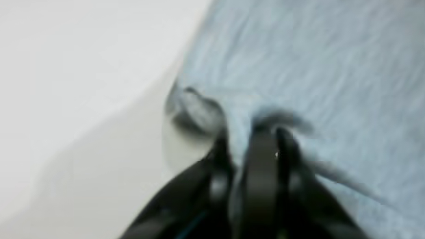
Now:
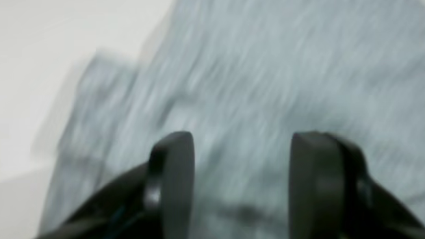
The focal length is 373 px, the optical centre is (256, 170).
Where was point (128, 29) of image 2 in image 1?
out of view
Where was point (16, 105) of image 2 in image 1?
out of view
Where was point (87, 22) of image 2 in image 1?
out of view
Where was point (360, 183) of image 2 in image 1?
on the gripper
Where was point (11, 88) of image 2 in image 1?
out of view
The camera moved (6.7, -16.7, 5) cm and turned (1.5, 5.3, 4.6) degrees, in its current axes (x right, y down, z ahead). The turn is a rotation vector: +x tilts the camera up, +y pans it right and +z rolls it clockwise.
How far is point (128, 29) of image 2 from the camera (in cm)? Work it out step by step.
Match in image 1: out of view, so can't triangulate
Depth ≈ 16.2 cm
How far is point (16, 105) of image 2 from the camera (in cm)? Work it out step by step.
Match in image 1: out of view, so can't triangulate
Depth ≈ 14.0 cm
